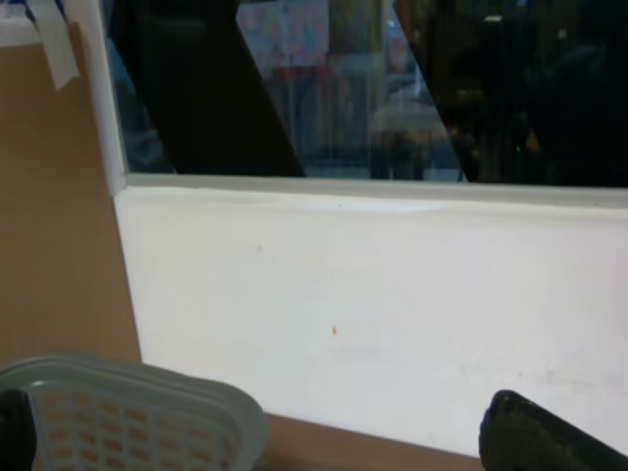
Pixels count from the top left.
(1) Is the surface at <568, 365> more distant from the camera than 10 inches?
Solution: Yes
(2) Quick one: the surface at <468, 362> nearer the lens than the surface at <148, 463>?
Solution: No
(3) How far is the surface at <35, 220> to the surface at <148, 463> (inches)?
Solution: ~13.3 inches
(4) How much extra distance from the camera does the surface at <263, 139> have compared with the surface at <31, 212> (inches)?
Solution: ~4.4 inches
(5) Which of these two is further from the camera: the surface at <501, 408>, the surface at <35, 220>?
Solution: The surface at <35, 220>
